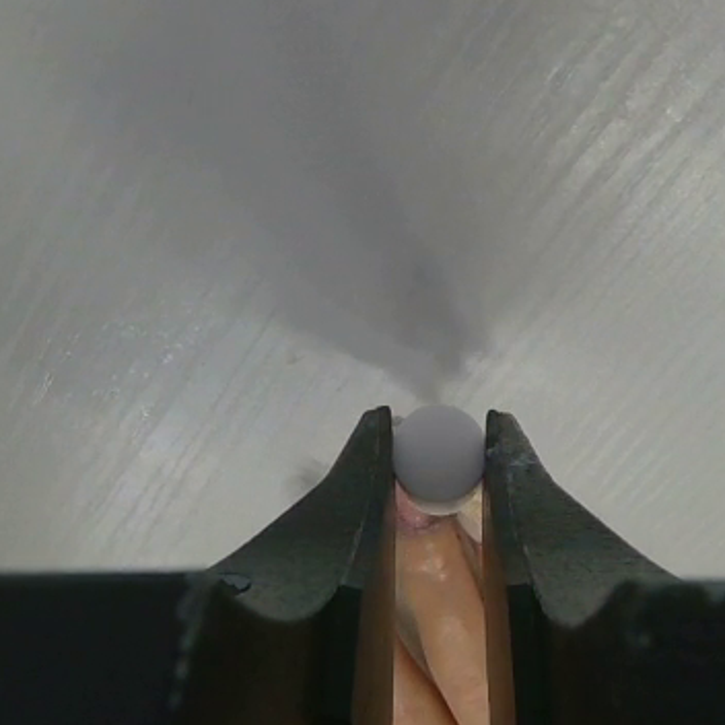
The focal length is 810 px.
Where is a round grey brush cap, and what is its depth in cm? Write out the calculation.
Location: (437, 439)
Edge pixels: (438, 406), (438, 511)
Size in the image = 511 - 406 = 105 px
Physical size ~ 1.7 cm
Distance from the camera = focal length * physical size / size in the image = 810 * 1.7 / 105 = 13.1 cm
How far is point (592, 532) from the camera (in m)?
0.091
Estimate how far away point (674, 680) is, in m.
0.034
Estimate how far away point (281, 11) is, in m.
0.125
